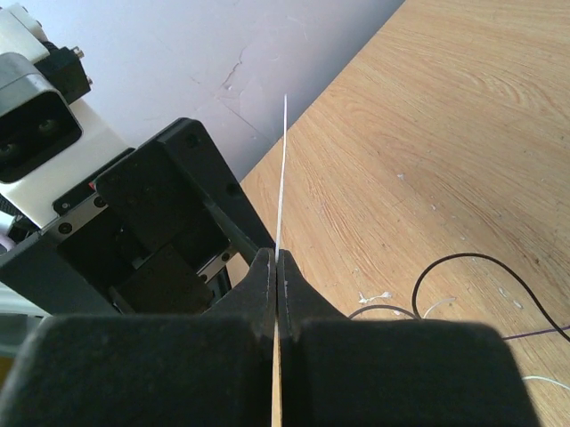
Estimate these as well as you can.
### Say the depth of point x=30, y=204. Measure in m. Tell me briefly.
The estimated depth of point x=30, y=204 from the camera is 0.158 metres.

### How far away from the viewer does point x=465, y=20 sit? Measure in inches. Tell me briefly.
The distance between the lens and point x=465, y=20 is 19.0 inches.

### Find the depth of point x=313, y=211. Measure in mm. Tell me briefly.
The estimated depth of point x=313, y=211 from the camera is 531 millimetres.

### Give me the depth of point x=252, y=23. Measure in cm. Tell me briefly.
Relative to the camera, point x=252, y=23 sits at a depth of 60.7 centimetres.

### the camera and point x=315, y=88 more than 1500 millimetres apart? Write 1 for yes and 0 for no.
0

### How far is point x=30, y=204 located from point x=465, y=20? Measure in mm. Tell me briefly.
The vector from point x=30, y=204 to point x=465, y=20 has a length of 557 millimetres.

